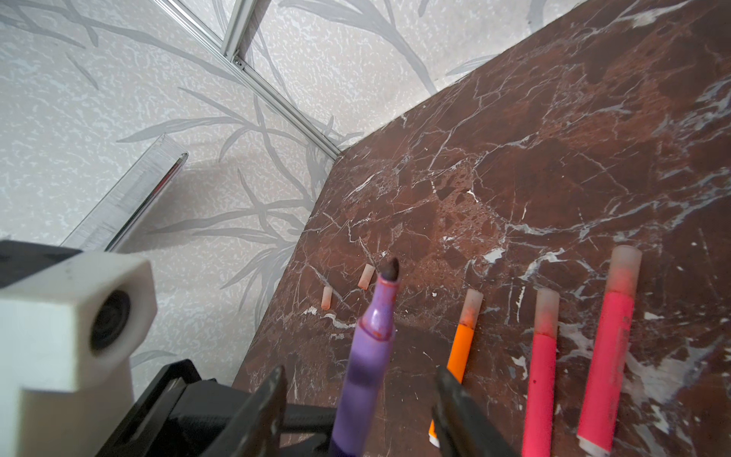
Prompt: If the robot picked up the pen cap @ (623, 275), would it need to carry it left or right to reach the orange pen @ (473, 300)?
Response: left

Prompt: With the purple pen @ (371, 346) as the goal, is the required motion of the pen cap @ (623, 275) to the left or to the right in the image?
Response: left

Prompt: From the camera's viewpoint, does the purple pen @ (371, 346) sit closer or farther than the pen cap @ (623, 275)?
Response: closer

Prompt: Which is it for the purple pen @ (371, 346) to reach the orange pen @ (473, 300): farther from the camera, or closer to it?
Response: farther

